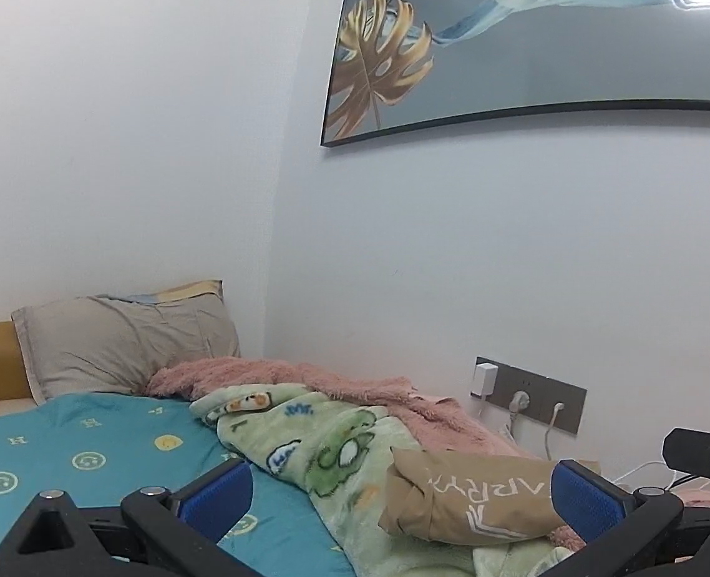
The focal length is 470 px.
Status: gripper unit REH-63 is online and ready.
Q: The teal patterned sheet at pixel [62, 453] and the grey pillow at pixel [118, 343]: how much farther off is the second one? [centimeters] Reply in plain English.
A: Roughly 40 cm farther from the camera.
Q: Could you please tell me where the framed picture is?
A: On the wall, above the sockets
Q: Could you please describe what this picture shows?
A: It shows a bed with a pillow, colourful bedding and a brown package with white lettering, against a pale wall with a framed picture, with dark gripper fingers in the foreground.
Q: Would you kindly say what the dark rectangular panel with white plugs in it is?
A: It is an electrical socket panel.
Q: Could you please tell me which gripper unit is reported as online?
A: The gripper unit reported as online is REH-63.
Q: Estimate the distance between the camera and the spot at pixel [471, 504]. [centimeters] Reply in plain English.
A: I'd say 48 cm.
